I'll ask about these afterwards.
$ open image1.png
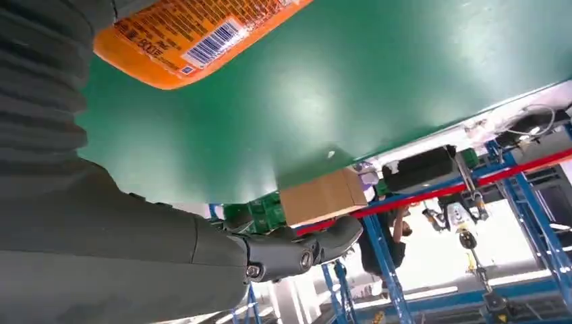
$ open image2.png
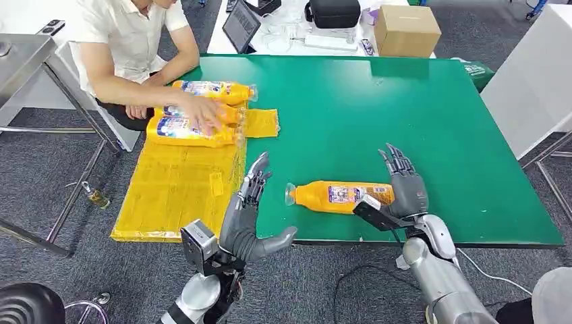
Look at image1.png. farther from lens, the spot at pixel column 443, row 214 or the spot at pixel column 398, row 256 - the spot at pixel column 443, row 214
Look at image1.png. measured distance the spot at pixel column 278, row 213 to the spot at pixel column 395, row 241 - 1.12 m
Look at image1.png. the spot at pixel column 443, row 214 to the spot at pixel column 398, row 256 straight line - 1.42 m
